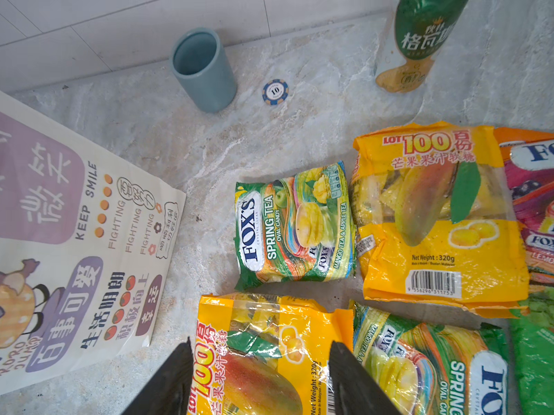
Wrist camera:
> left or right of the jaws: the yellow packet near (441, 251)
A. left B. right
B
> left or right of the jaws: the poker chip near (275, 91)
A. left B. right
B
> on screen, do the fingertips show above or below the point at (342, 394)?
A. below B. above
B
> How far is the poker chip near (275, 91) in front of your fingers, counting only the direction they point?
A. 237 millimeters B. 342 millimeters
B
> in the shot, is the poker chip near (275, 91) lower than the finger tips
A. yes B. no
B
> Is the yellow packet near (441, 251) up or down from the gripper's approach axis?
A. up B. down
B
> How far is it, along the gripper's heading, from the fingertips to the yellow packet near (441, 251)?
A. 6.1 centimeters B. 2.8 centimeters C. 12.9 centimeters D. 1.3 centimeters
C
